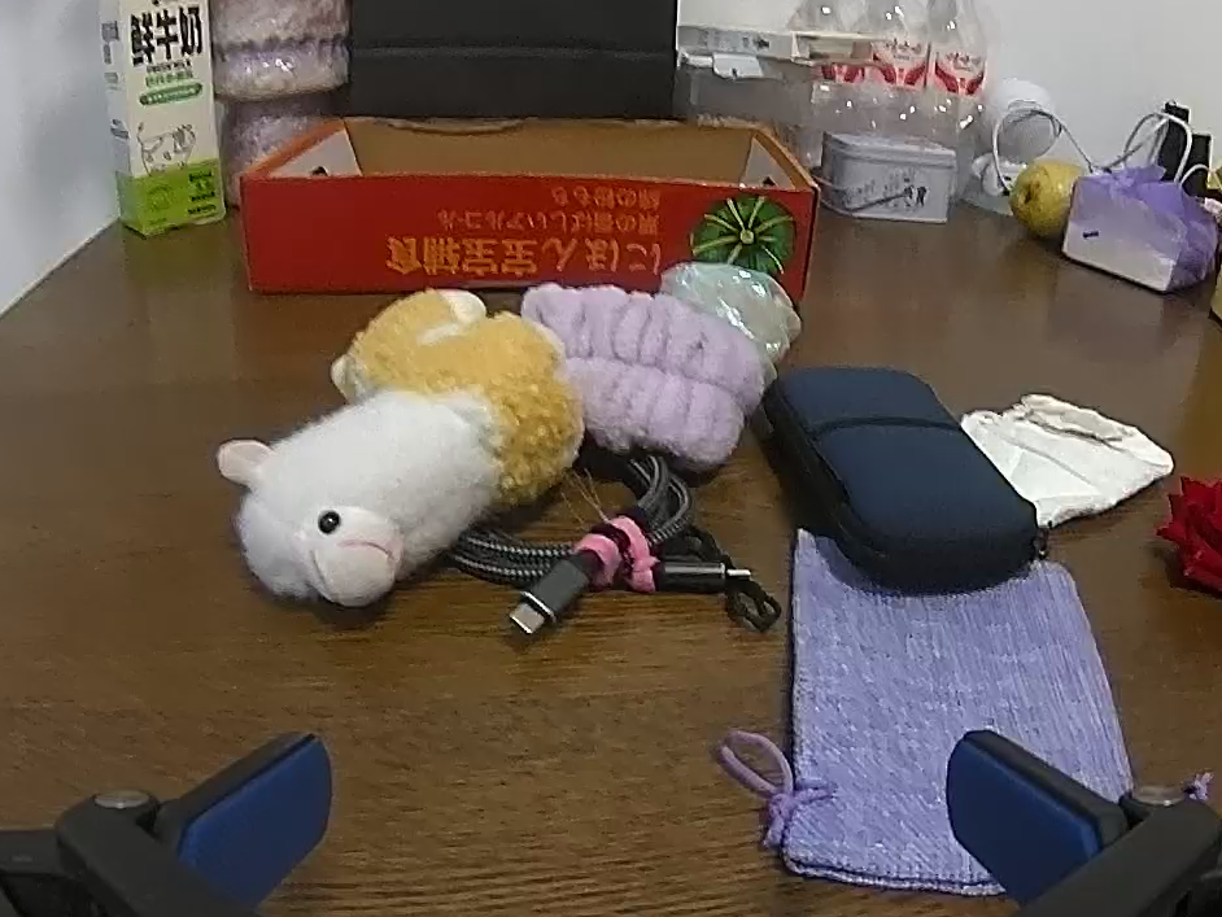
**Question:** With the gripper opened to 20 centimetres, will the plush toy @ x=461, y=424 fit between the fingers? Return a boolean.
**Answer:** true

**Question:** Find the distance between the lilac pouch @ x=893, y=676 and the camera. [centimeters]
**Answer:** 26.6 centimetres

**Question:** I'd like to know which is nearer the camera: the plush toy @ x=461, y=424 or the red box @ x=367, y=201.
**Answer:** the plush toy

